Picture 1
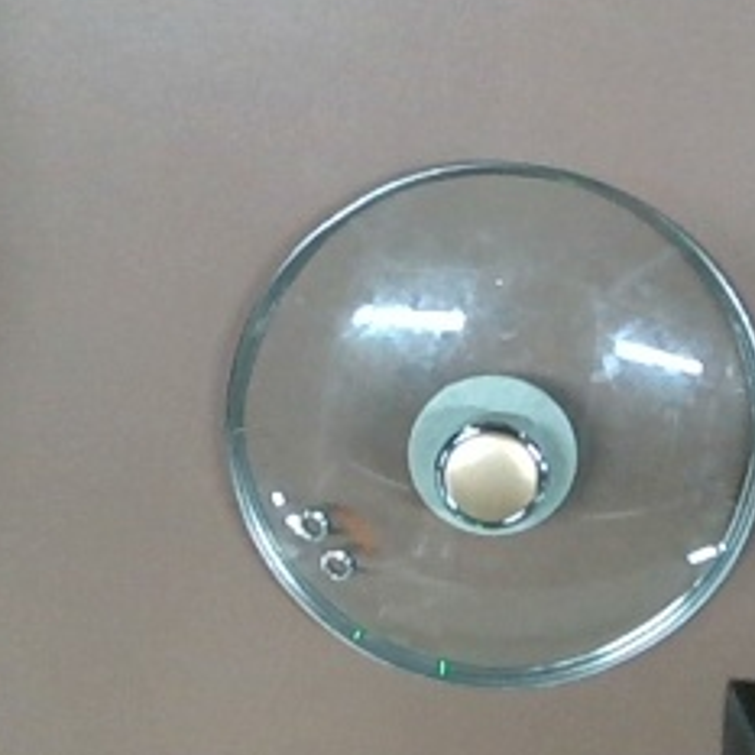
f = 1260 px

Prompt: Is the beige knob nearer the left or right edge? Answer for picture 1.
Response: right

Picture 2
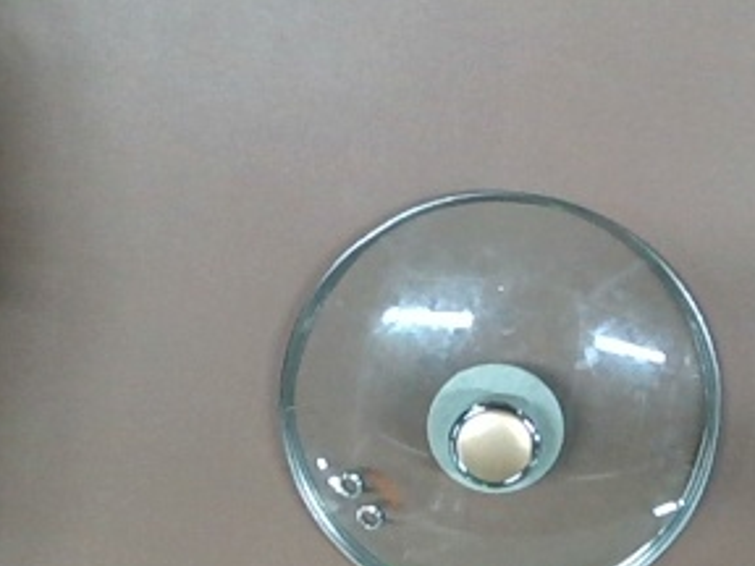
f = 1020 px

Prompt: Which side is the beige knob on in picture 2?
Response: right

